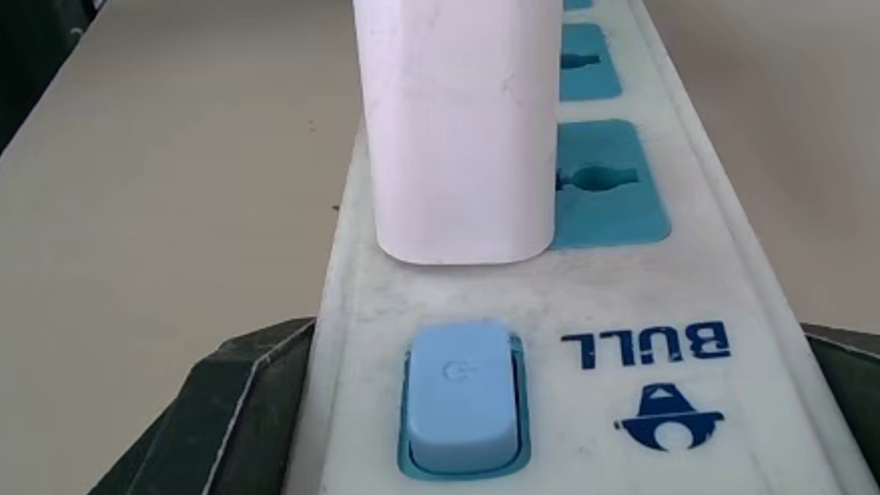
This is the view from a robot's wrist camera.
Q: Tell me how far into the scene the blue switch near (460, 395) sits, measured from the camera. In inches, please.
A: 3.0 in
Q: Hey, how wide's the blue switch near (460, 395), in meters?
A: 0.011 m
